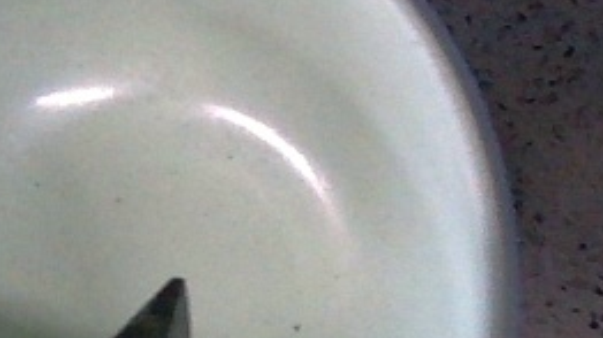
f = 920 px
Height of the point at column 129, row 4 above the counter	2.5 centimeters
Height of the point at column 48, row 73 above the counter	2.0 centimeters
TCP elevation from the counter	8.3 centimeters
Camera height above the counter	18.2 centimeters
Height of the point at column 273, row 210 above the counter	0.0 centimeters
